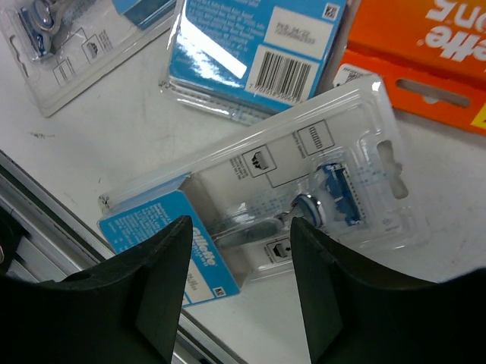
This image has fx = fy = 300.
Measuring the orange pack's sideways offset from the gripper along the camera's left-to-right axis, is it positive or negative?
Positive.
Which way, right or left, is the wrong direction to pan the camera to centre the orange pack?
Left.
